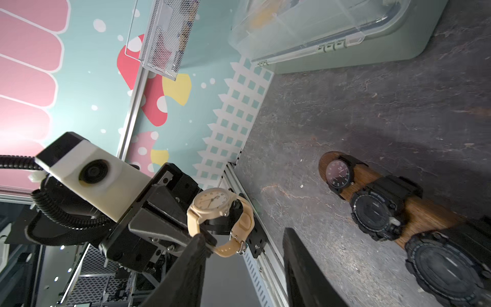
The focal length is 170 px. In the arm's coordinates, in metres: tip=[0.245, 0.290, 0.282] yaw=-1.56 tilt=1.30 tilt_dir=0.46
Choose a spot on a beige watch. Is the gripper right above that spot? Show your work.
Beige watch: at (213, 205)
Where the gripper would land: (425, 263)
Gap right in the image ≈ -0.044 m
Gap up in the image ≈ 0.032 m
Image right, in the arm's axes = (cos(yaw), sin(yaw)) = (cos(-1.56), sin(-1.56)) = (0.011, -1.000)
Image up, in the arm's axes = (-sin(yaw), cos(yaw)) = (1.000, 0.011)
Move = gap right * image right + gap up * image up = -0.044 * (0.011, -1.000) + 0.032 * (1.000, 0.011) = (0.032, 0.044) m
Target = tip + move = (0.245, 0.290) + (0.032, 0.044) = (0.277, 0.334) m
Length of the move = sqrt(0.032^2 + 0.044^2) = 0.054 m
Lined up (within 0.02 m)? 0.054 >= 0.02, so no
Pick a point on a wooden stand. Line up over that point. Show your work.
Wooden stand: at (430, 216)
Where the gripper would land: (425, 263)
Gap right in the image ≈ 0.043 m
Gap up in the image ≈ 0.032 m
Image right, in the arm's axes = (cos(yaw), sin(yaw)) = (cos(-1.56), sin(-1.56)) = (0.011, -1.000)
Image up, in the arm's axes = (-sin(yaw), cos(yaw)) = (1.000, 0.011)
Move = gap right * image right + gap up * image up = 0.043 * (0.011, -1.000) + 0.032 * (1.000, 0.011) = (0.032, -0.043) m
Target = tip + move = (0.245, 0.290) + (0.032, -0.043) = (0.277, 0.247) m
Length of the move = sqrt(0.032^2 + (-0.043)^2) = 0.054 m
Lined up to begin with (within 0.02 m)? 0.054 >= 0.02, so no
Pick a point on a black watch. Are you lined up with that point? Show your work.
Black watch: at (377, 203)
Where the gripper would land: (425, 263)
Gap right in the image ≈ 0.011 m (measured parallel to the ground, though from here the point appears left of the landing spot)
Gap up in the image ≈ 0.050 m
Image right, in the arm's axes = (cos(yaw), sin(yaw)) = (cos(-1.56), sin(-1.56)) = (0.011, -1.000)
Image up, in the arm's axes = (-sin(yaw), cos(yaw)) = (1.000, 0.011)
Move = gap right * image right + gap up * image up = 0.011 * (0.011, -1.000) + 0.050 * (1.000, 0.011) = (0.050, -0.010) m
Target = tip + move = (0.245, 0.290) + (0.050, -0.010) = (0.295, 0.280) m
Length of the move = sqrt(0.050^2 + (-0.010)^2) = 0.051 m
Lined up (within 0.02 m)? 0.051 >= 0.02, so no
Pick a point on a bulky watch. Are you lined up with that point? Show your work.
Bulky watch: at (438, 266)
Where the gripper would land: (425, 263)
Gap right in the image ≈ 0.032 m
Gap up in the image ≈ -0.005 m
Image right, in the arm's axes = (cos(yaw), sin(yaw)) = (cos(-1.56), sin(-1.56)) = (0.011, -1.000)
Image up, in the arm's axes = (-sin(yaw), cos(yaw)) = (1.000, 0.011)
Move = gap right * image right + gap up * image up = 0.032 * (0.011, -1.000) + (-0.005) * (1.000, 0.011) = (-0.005, -0.032) m
Target = tip + move = (0.245, 0.290) + (-0.005, -0.032) = (0.240, 0.258) m
Length of the move = sqrt((-0.005)^2 + (-0.032)^2) = 0.032 m
Lined up (within 0.02 m)? 0.032 >= 0.02, so no
